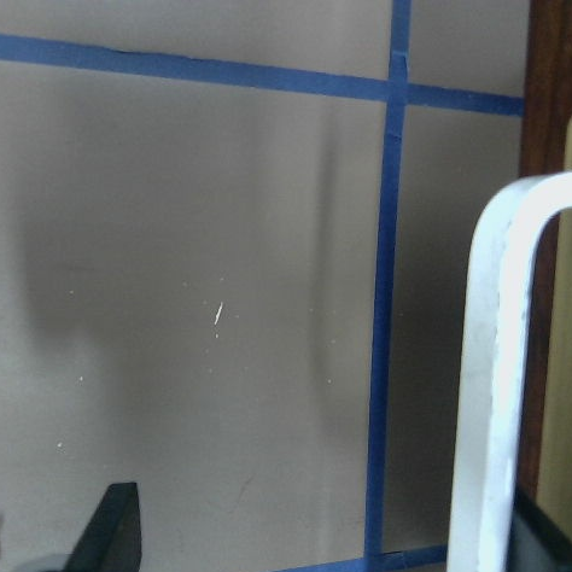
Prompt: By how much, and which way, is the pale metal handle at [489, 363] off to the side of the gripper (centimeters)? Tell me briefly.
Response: Maybe 4.0cm to the right.

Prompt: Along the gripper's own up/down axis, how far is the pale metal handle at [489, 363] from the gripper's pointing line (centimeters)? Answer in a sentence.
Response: That's 4.4cm up, gripper frame.

